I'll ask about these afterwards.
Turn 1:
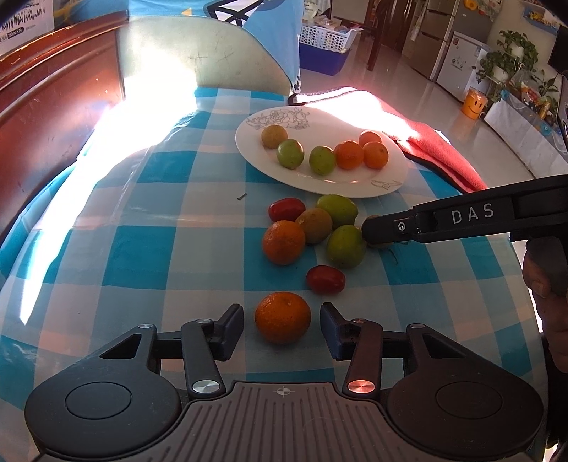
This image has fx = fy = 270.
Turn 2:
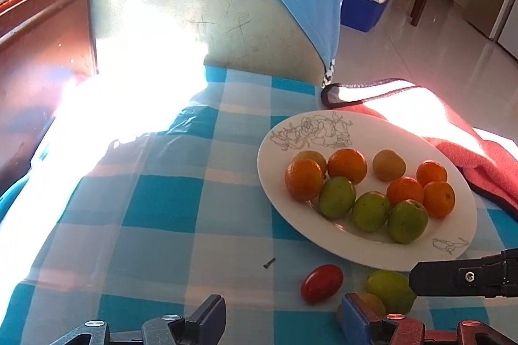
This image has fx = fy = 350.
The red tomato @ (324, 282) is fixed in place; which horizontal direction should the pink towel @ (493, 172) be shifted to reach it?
left

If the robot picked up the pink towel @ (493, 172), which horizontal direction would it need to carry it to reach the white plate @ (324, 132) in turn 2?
left

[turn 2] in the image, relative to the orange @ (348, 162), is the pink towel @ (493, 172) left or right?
right

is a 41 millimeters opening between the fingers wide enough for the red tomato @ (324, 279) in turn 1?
yes

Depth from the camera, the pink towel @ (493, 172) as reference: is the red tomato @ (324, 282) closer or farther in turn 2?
closer

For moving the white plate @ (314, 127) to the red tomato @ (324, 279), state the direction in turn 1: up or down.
down

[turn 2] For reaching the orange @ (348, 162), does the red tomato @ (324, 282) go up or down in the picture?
up

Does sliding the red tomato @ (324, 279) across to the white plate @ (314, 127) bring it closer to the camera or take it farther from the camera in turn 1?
farther

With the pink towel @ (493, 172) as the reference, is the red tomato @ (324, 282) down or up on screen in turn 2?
down

